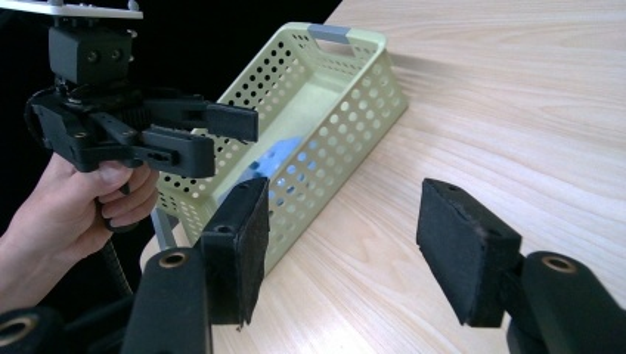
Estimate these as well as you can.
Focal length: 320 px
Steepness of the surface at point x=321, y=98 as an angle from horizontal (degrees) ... 0 degrees
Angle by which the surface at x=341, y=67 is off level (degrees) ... 83 degrees
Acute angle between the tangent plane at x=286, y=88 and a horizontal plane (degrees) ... 86 degrees
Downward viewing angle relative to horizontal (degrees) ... 42 degrees
